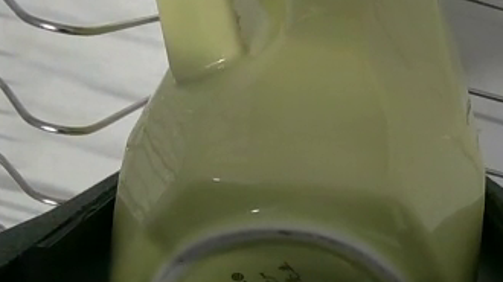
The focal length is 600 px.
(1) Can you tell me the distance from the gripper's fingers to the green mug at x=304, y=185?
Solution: roughly 61 mm
